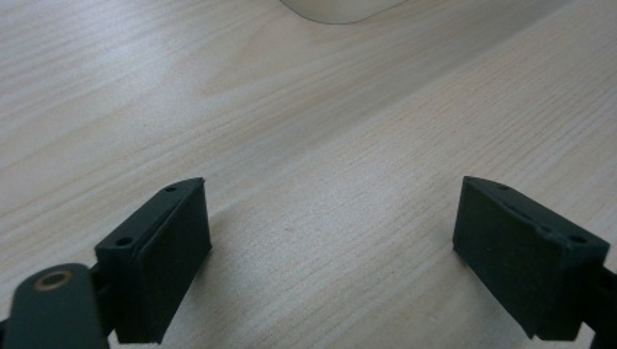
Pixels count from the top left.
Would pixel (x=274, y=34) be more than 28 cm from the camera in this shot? No
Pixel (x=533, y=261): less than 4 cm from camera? No
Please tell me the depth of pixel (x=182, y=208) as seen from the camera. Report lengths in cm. 7.5 cm
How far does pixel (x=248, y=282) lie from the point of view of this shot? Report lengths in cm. 10.2 cm
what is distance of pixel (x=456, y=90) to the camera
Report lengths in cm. 14.5 cm
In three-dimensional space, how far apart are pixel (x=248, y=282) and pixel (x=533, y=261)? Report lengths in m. 0.078 m
